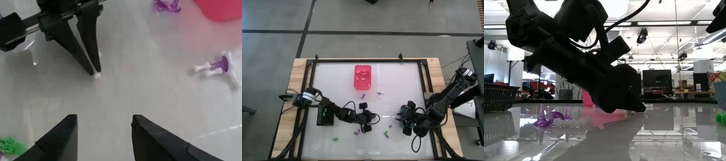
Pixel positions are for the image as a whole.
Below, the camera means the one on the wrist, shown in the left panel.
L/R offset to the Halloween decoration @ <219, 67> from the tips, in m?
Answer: Right: 0.163 m.
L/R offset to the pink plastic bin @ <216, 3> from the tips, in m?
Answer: Right: 0.170 m.
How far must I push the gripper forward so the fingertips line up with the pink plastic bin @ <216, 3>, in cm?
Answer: 24.8 cm.
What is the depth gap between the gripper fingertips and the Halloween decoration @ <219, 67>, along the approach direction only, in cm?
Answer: 19.7 cm.
